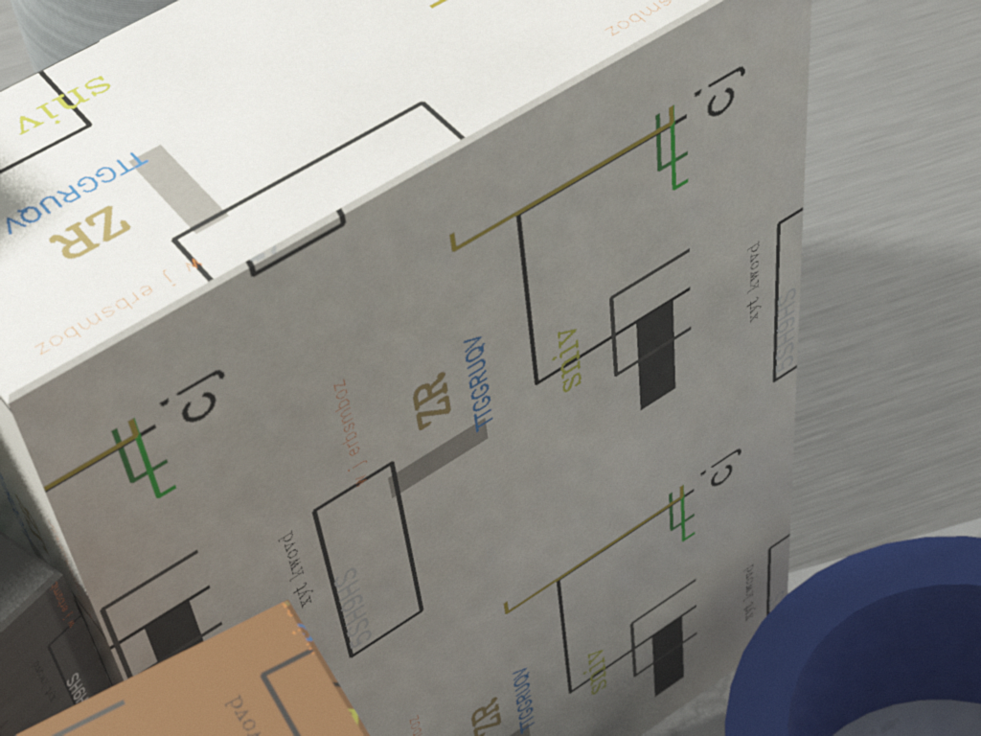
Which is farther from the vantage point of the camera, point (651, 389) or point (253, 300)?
point (651, 389)

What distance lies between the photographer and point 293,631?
272 mm

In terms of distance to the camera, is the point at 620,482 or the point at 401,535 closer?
the point at 401,535

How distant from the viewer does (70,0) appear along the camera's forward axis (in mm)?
368

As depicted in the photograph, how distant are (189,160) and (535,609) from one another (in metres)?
0.139

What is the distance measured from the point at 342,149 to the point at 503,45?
0.034m

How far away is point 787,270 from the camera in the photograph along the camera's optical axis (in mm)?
395

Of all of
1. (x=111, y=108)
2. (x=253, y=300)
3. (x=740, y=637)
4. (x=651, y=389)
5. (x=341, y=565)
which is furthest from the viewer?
(x=740, y=637)

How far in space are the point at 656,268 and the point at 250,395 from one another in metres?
0.086

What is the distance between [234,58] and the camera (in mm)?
332

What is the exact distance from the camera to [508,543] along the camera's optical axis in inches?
15.45

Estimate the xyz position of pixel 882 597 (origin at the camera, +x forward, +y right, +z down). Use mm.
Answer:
(443, 86, 50)

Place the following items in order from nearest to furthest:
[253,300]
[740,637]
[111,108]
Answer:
[253,300]
[111,108]
[740,637]

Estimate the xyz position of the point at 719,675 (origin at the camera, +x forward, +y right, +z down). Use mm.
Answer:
(486, 55, 74)

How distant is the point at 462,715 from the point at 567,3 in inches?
6.29

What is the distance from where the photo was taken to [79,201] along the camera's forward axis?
313 mm

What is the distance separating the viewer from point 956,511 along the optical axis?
0.517 meters

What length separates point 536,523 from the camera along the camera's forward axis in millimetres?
394

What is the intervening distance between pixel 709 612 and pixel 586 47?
177mm

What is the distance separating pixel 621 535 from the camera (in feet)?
1.368

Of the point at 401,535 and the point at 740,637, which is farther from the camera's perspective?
the point at 740,637

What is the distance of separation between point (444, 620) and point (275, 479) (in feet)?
0.234

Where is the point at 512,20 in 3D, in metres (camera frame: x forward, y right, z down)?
(0.332, 0.004, -0.057)
